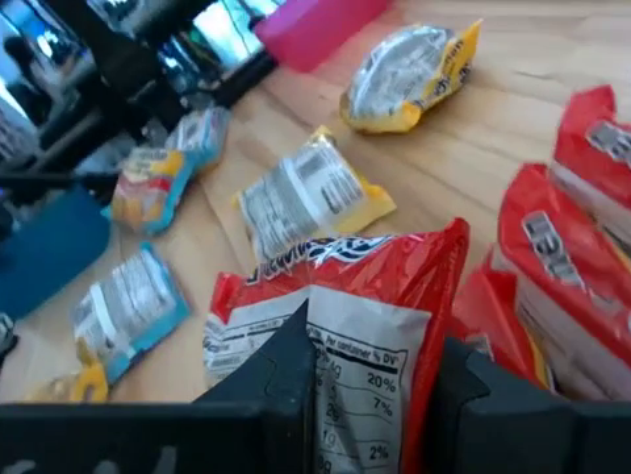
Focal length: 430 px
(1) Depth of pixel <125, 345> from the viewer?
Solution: It's 368 millimeters away.
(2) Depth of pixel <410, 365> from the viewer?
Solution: It's 71 millimeters away.
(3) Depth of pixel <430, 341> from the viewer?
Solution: It's 71 millimeters away.
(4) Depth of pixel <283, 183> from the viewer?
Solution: It's 363 millimeters away.
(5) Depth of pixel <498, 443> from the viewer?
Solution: It's 53 millimeters away.
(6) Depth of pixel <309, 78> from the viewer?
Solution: It's 584 millimeters away.
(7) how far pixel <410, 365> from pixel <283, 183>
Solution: Just about 303 millimeters.
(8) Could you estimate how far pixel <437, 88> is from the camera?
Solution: Somewhere near 349 millimeters.
